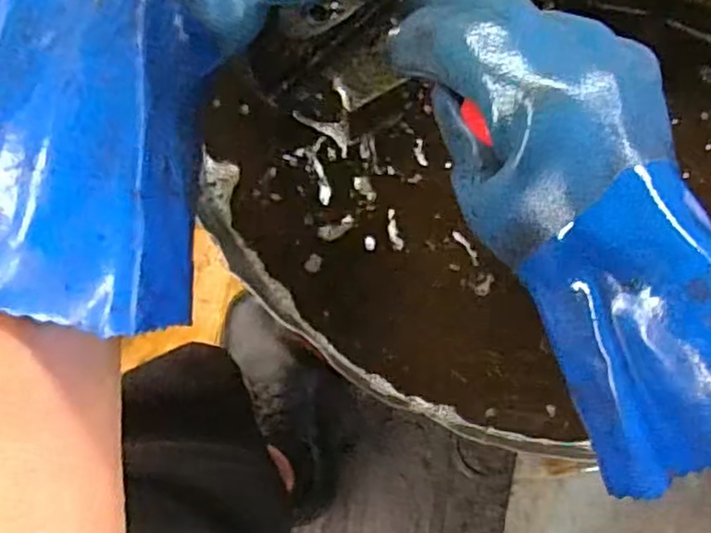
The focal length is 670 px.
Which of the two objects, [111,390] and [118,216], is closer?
[118,216]

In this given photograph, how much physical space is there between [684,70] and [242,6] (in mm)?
389

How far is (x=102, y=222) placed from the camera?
0.238 meters

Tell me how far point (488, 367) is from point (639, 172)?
26.7 cm

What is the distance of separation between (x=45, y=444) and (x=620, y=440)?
20.4 centimetres

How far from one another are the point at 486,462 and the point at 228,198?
43.7 centimetres

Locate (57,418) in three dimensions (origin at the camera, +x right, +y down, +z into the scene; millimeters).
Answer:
(-98, 54, 251)

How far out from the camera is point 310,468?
2.321ft

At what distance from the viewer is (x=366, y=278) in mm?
515

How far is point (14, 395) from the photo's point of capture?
24.5 cm

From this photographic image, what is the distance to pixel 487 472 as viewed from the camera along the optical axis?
30.04 inches

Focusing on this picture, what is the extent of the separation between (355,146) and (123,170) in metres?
0.299

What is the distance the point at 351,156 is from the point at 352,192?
27 millimetres

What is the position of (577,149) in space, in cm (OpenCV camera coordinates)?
(7.9, -4.1, 23.2)

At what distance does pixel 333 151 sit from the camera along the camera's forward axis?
1.729 ft

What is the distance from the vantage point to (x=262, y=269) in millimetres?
520

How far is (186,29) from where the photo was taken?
0.255 metres

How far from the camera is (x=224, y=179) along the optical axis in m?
0.536

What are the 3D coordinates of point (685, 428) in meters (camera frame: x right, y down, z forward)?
(0.124, 0.061, 0.228)
